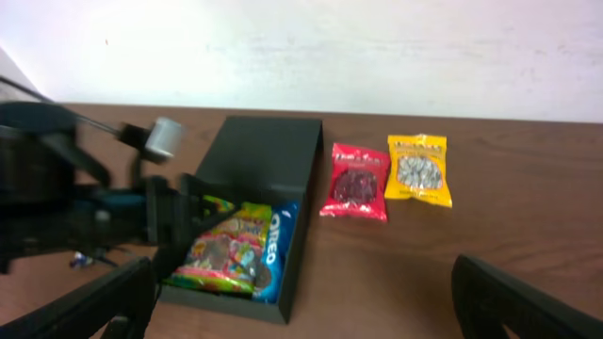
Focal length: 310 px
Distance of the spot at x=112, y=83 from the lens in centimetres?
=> 86.8 cm
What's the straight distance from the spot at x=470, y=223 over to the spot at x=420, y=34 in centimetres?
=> 37.3 cm
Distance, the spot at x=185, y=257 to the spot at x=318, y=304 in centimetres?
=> 22.6 cm
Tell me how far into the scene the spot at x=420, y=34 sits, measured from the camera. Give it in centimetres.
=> 60.3 cm
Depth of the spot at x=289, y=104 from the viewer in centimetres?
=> 78.3 cm
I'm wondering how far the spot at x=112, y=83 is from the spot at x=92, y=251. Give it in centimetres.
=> 76.1 cm
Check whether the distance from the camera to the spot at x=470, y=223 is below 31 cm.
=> No
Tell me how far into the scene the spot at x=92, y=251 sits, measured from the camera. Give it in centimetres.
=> 27.0 cm
